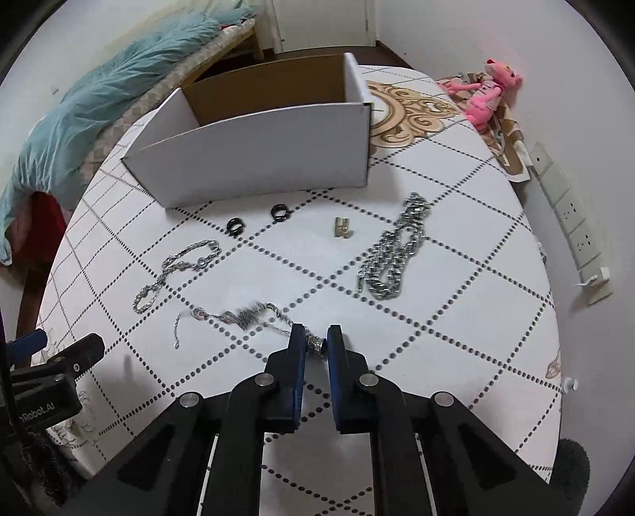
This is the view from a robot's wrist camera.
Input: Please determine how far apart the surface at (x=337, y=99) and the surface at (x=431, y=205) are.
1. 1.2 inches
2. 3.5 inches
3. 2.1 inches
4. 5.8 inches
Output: 4. 5.8 inches
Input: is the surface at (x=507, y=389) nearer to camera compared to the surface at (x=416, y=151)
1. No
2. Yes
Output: 2. Yes
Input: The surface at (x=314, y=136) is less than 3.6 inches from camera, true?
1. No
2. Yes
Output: 1. No
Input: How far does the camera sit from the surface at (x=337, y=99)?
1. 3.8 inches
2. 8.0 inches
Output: 2. 8.0 inches
